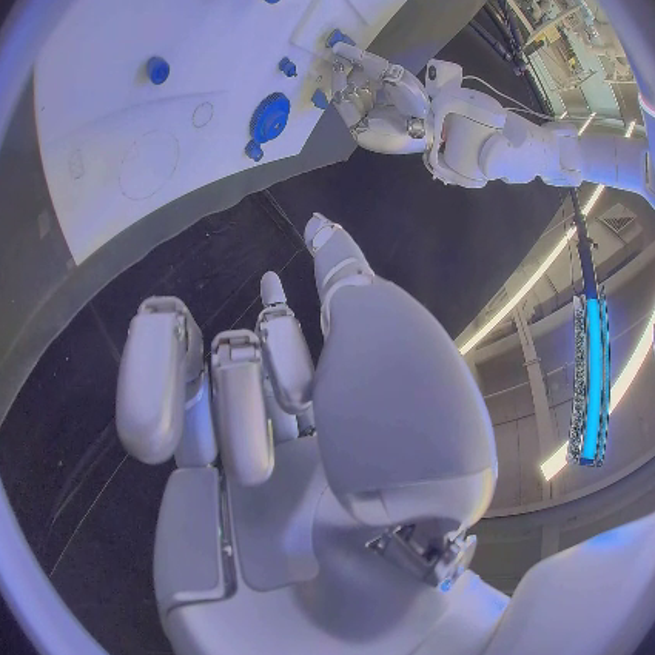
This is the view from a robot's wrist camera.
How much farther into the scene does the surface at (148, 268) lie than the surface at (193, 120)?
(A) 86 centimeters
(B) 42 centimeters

B

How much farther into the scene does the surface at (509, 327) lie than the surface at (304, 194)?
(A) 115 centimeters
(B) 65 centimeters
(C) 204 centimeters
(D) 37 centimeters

A

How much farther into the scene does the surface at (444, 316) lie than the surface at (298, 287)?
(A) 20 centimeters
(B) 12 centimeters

A

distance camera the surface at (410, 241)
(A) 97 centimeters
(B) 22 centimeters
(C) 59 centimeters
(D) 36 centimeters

A

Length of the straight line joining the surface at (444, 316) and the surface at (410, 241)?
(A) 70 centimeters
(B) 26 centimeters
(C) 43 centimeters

C

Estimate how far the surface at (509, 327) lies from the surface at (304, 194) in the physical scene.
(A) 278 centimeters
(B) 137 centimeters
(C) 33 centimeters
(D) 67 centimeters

A

